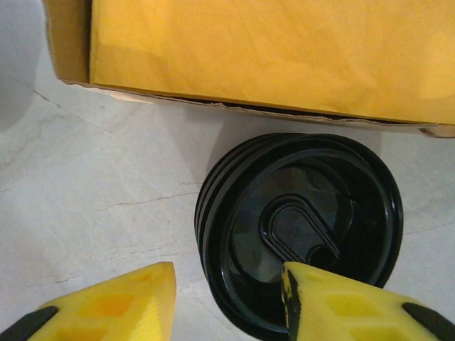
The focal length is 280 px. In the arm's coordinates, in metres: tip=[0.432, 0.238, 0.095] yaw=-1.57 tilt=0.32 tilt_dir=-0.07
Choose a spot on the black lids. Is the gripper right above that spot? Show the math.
Black lids: at (298, 227)
Where the gripper would land: (226, 242)
Error right in the image ≈ 0.042 m
Error up in the image ≈ -0.007 m (measured in the arm's xy plane; from this camera angle, the point appears above the landing spot)
Image right, in the arm's axes = (cos(yaw), sin(yaw)) = (cos(-1.57), sin(-1.57)) = (0.001, -1.000)
Image up, in the arm's axes = (-sin(yaw), cos(yaw)) = (1.000, 0.001)
Move = error right * image right + error up * image up = 0.042 * (0.001, -1.000) + (-0.007) * (1.000, 0.001) = (-0.007, -0.042) m
New position = tip + move = (0.432, 0.238) + (-0.007, -0.042) = (0.425, 0.196) m
Length of the move = sqrt((-0.007)^2 + (-0.042)^2) = 0.043 m
Lined up (within 0.02 m)? 0.043 >= 0.02, so no
